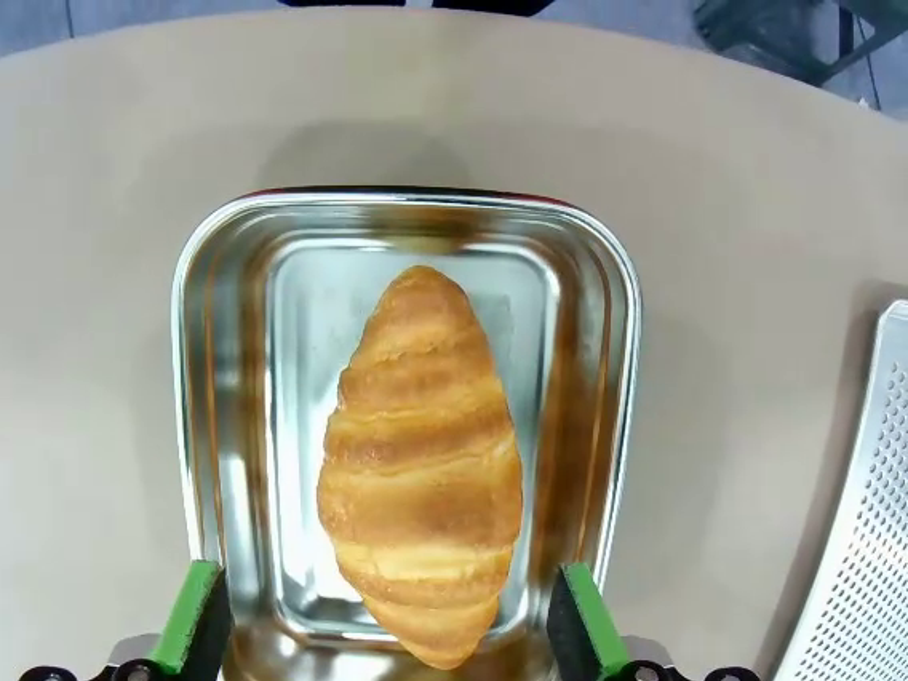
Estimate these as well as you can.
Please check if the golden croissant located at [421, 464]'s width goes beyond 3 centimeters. yep
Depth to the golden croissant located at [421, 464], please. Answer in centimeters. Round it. roughly 17 centimeters
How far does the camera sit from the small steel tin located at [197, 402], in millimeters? roughly 167 millimeters
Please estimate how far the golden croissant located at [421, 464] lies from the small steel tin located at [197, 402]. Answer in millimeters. roughly 69 millimeters
